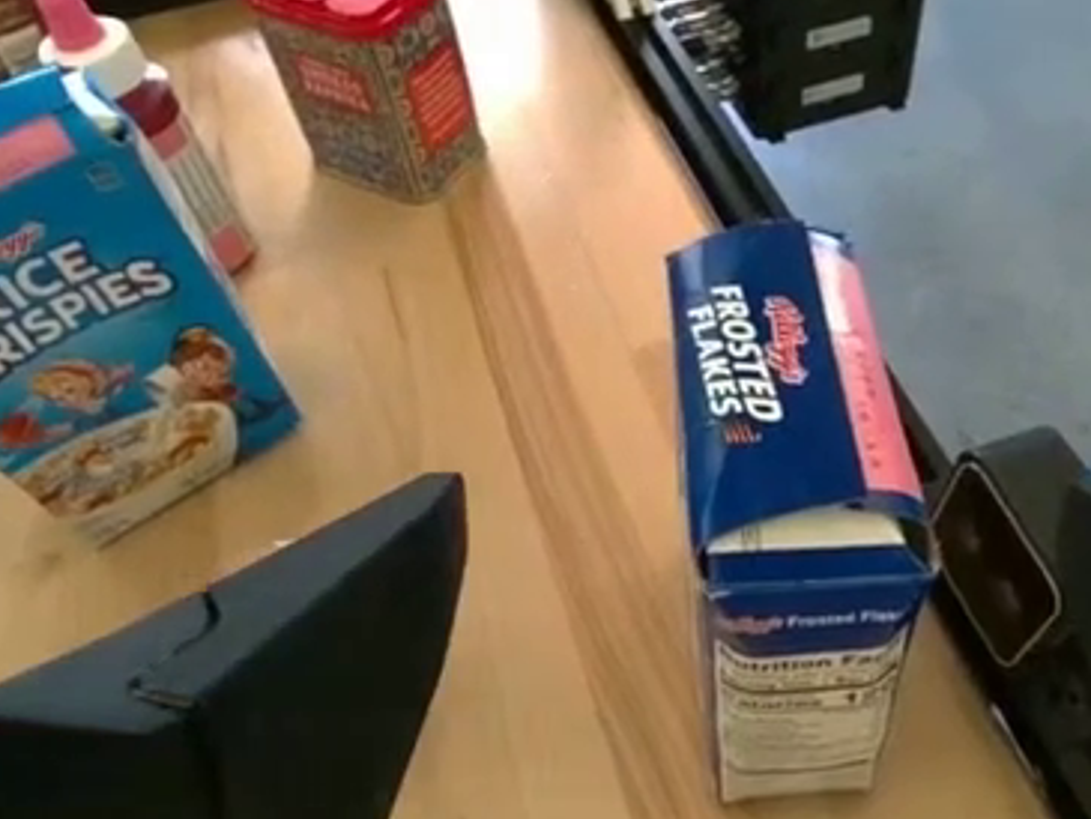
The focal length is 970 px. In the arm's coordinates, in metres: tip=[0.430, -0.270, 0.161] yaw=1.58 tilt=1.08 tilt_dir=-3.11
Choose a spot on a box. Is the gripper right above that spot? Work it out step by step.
Box: at (796, 506)
Where the gripper would land: below the image
Offset right in the image ~ 0.008 m
Offset up in the image ~ 0.024 m
Image right, in the arm's axes = (cos(yaw), sin(yaw)) = (cos(1.58), sin(1.58)) = (-0.009, 1.000)
Image up, in the arm's axes = (-sin(yaw), cos(yaw)) = (-1.000, -0.009)
Move = offset right * image right + offset up * image up = 0.008 * (-0.009, 1.000) + 0.024 * (-1.000, -0.009) = (-0.024, 0.008) m
New position = tip + move = (0.430, -0.270) + (-0.024, 0.008) = (0.406, -0.262) m
Distance to move = sqrt((-0.024)**2 + 0.008**2) = 0.025 m
Lined up (within 0.02 m)? 0.025 >= 0.02, so no
